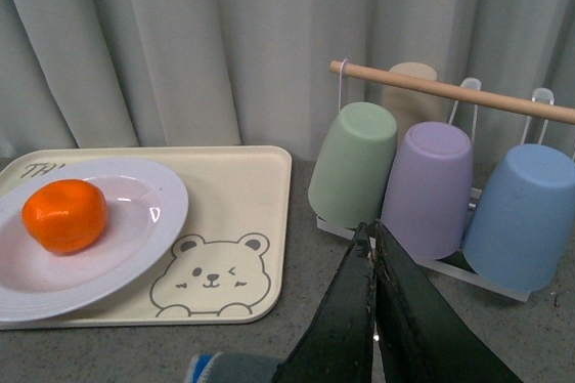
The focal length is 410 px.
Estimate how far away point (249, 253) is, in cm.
43.2
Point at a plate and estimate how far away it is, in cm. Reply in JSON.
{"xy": [44, 285], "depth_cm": 39.6}
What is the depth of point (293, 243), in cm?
45.1
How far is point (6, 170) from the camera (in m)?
0.543
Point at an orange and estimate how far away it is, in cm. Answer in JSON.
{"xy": [64, 214], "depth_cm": 39.9}
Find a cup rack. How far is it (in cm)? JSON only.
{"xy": [542, 107], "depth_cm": 34.4}
